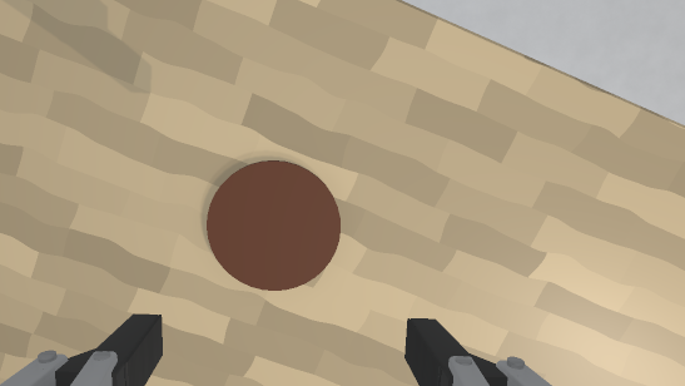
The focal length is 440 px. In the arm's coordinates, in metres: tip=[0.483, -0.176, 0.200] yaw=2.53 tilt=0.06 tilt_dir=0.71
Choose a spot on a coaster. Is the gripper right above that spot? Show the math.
Coaster: pixel (273, 226)
Going straight down, the gripper lands at: (290, 236)
Error right in the picture: about -0.010 m
Error up in the picture: about 0.006 m
Picture right, in the arm's axes = (cos(yaw), sin(yaw)) = (cos(2.53), sin(2.53)) = (-0.819, 0.574)
Picture up, in the arm's axes = (-sin(yaw), cos(yaw)) = (-0.574, -0.819)
Move = error right * picture right + error up * picture up = -0.010 * (-0.819, 0.574) + 0.006 * (-0.574, -0.819) = (0.005, -0.011) m
Target = tip + move = (0.483, -0.176) + (0.005, -0.011) = (0.488, -0.187) m
Length of the move = sqrt(0.005^2 + (-0.011)^2) = 0.012 m
Lined up (within 0.02 m)? 0.012 < 0.02, so yes
